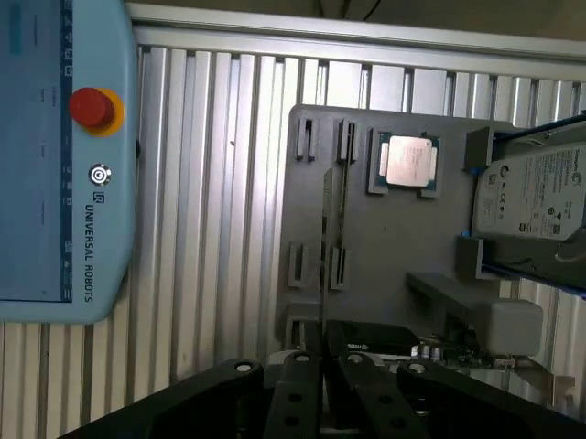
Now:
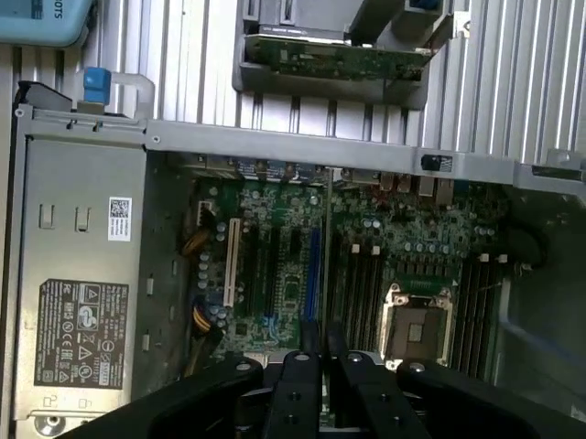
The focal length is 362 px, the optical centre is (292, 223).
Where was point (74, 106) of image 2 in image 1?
out of view
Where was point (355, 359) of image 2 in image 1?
on the gripper
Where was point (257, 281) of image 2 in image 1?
out of view
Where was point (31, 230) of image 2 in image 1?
out of view
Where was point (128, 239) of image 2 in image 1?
out of view
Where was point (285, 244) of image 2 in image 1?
out of view
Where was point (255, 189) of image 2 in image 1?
out of view
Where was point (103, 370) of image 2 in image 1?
out of view
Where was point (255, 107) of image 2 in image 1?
hidden
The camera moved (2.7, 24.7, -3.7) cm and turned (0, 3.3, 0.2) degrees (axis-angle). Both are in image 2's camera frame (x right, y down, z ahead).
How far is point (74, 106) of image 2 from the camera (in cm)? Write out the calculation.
Same point in image 1: out of view, so can't triangulate
Depth by eye ≈ 22.5 cm
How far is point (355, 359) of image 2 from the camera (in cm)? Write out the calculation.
Same point in image 1: it moves with the camera, so can't triangulate
Depth by eye ≈ 10.8 cm
